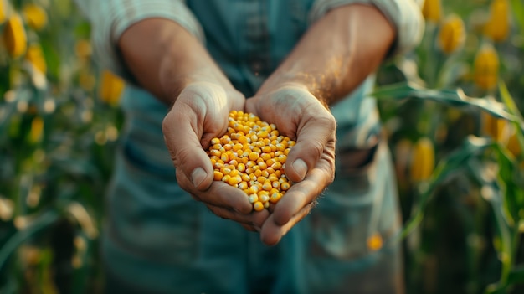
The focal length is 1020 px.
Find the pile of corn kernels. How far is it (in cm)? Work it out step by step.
Pixel: (252, 158)
Endpoints: (229, 113), (274, 203)
Size in pixels = √((274 − 229)² + (203 − 113)²) = 101 px
True size ≈ 10.0 cm
Depth = focal length × true size ÷ size in pixels = 1020 × 10.0 ÷ 101 = 101.0 cm
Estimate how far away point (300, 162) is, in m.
0.948
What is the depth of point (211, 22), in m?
1.229
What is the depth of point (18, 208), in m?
1.503
